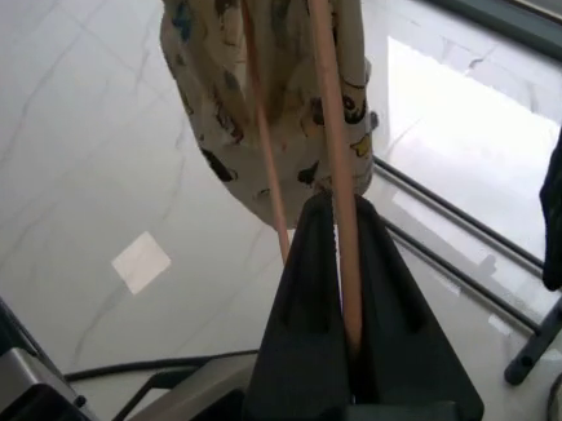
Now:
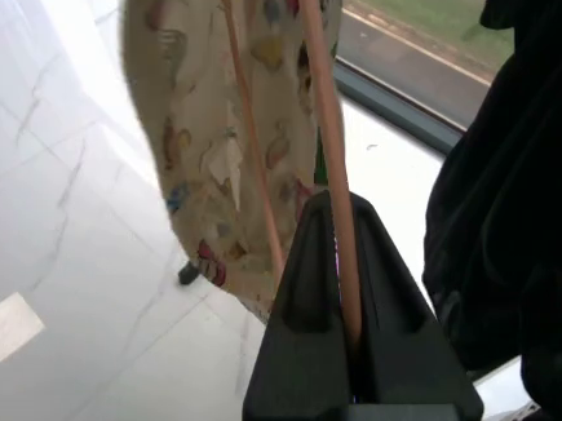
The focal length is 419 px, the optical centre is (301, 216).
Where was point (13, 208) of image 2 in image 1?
[139, 152]
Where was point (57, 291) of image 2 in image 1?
[181, 222]
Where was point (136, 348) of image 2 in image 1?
[251, 271]
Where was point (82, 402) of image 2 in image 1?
[210, 315]
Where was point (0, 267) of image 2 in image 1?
[135, 204]
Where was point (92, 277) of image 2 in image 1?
[209, 209]
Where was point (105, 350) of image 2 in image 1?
[225, 273]
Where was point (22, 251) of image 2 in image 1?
[150, 189]
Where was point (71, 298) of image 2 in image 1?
[194, 229]
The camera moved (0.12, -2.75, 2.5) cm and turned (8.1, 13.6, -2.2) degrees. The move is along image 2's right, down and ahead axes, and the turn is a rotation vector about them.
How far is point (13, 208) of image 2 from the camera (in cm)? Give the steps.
Same point in image 1: (139, 152)
Lens distortion: small
Without the rotation = (139, 152) rotated by (-8.1, -13.6, 2.2) degrees = (16, 199)
Parallax in y = 199 - 208 = -9 px, too small to triangulate
Depth by eye ≈ 118.9 cm
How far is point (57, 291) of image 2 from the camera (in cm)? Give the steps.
Same point in image 1: (181, 222)
Lens distortion: small
Without the rotation = (181, 222) rotated by (-8.1, -13.6, 2.2) degrees = (59, 279)
Parallax in y = 279 - 291 = -12 px
Pixels from centre = 279 - 216 = 63 px
Depth = (focal length · move down - pixels from centre · move ahead) / parallax = (419 · (-2.75) - 63 · 2.5) / (-12) = (-1152.25 - 157.5) / (-12) = -1309.75 / (-12) = 109.1 cm
